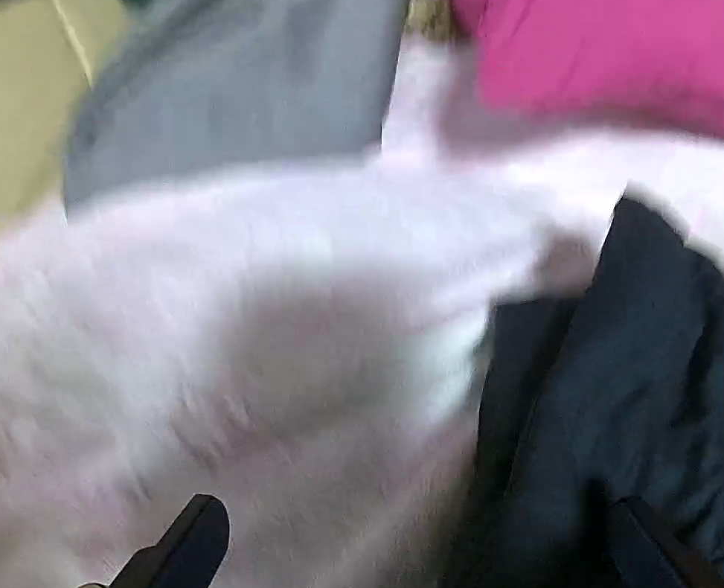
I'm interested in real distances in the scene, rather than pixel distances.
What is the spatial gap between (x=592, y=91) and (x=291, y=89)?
21.6 cm

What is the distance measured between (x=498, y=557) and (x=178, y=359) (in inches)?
6.91

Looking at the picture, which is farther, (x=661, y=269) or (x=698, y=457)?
(x=661, y=269)

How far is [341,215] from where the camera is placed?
0.294 m

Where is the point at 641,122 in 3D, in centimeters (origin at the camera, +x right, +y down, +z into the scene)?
(22.8, -15.6, 31.8)

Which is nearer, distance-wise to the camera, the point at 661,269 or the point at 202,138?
the point at 661,269

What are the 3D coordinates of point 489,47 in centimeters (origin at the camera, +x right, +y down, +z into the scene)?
(7.3, -15.5, 24.5)

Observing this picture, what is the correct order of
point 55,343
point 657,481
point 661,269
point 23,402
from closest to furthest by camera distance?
1. point 657,481
2. point 661,269
3. point 23,402
4. point 55,343

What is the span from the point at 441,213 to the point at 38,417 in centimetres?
27.2

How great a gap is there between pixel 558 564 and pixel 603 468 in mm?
31

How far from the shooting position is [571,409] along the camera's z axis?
0.388 feet

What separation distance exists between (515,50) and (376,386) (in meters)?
0.210

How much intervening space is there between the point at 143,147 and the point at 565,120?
13.24 inches

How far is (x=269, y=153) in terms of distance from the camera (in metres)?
0.330

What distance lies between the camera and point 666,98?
0.241 m

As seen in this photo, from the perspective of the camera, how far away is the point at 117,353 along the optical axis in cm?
22.1

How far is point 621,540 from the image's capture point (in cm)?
8.4

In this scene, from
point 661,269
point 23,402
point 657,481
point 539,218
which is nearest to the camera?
point 657,481

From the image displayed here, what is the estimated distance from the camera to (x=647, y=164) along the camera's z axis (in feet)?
1.028

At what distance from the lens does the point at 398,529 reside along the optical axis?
0.150 m

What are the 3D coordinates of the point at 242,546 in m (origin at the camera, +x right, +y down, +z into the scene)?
(-0.047, 0.091, 0.148)

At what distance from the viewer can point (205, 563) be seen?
0.292 ft

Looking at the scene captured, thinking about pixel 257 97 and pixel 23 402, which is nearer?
pixel 23 402
